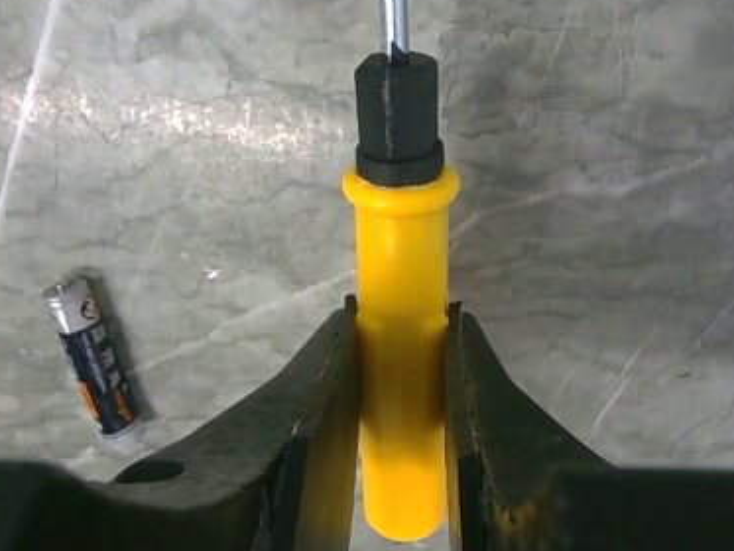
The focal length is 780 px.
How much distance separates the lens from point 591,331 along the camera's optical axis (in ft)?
0.543

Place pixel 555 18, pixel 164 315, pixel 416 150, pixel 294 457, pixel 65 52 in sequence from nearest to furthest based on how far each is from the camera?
pixel 294 457, pixel 416 150, pixel 555 18, pixel 65 52, pixel 164 315

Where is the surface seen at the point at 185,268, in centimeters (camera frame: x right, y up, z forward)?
(-4.0, 0.2, 17.7)

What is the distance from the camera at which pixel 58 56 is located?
0.520 feet

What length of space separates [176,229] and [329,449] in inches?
3.76

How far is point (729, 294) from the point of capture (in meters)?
0.156

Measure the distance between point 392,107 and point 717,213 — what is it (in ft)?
0.249

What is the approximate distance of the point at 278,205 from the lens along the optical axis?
16.5cm

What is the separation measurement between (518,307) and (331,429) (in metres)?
0.084

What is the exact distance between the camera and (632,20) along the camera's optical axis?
0.441ft

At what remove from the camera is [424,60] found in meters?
0.115

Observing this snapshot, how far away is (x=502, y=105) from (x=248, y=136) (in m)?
0.052

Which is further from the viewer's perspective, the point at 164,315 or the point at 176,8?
the point at 164,315

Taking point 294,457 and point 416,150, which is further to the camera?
point 416,150

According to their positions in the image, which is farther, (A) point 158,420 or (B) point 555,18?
(A) point 158,420

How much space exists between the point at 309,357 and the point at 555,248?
64 millimetres

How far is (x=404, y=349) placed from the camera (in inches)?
5.15

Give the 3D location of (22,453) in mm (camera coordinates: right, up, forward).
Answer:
(-90, -47, 213)

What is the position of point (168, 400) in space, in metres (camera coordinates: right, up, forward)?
(-0.048, -0.030, 0.196)

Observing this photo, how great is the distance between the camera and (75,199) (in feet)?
0.570

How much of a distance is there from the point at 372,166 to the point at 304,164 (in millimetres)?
45

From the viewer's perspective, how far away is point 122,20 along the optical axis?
6.01 inches

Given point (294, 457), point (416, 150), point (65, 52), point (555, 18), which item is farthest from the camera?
point (65, 52)
